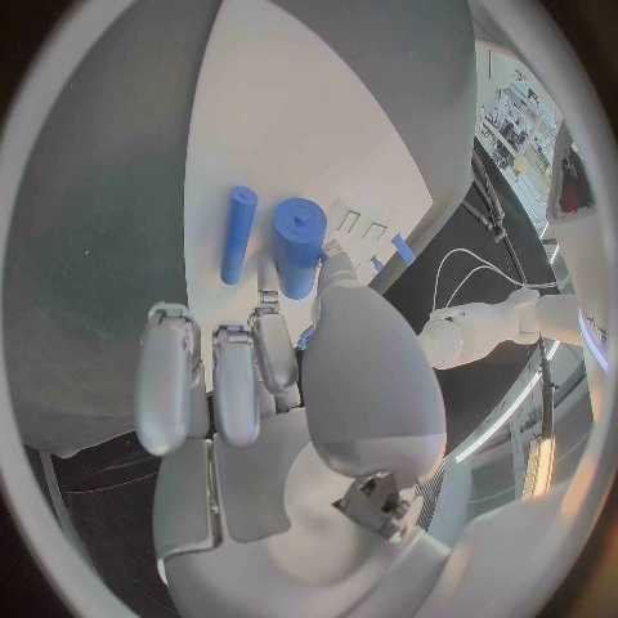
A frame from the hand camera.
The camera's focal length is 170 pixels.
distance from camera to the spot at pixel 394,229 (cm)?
23.5
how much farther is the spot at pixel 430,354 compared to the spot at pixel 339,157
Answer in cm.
20.9
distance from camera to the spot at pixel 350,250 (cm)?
17.3
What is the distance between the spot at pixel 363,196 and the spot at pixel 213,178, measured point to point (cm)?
12.7
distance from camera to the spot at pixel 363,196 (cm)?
14.0
